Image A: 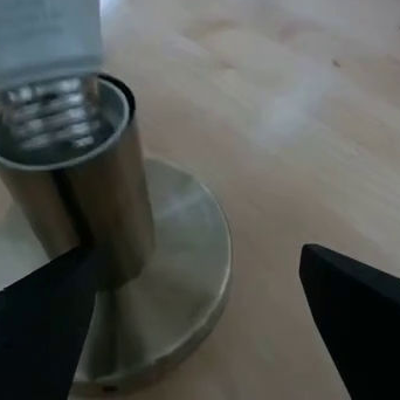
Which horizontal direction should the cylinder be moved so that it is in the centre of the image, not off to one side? right
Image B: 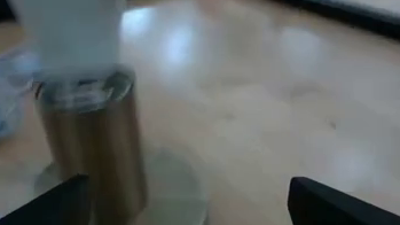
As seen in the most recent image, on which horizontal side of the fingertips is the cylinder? left
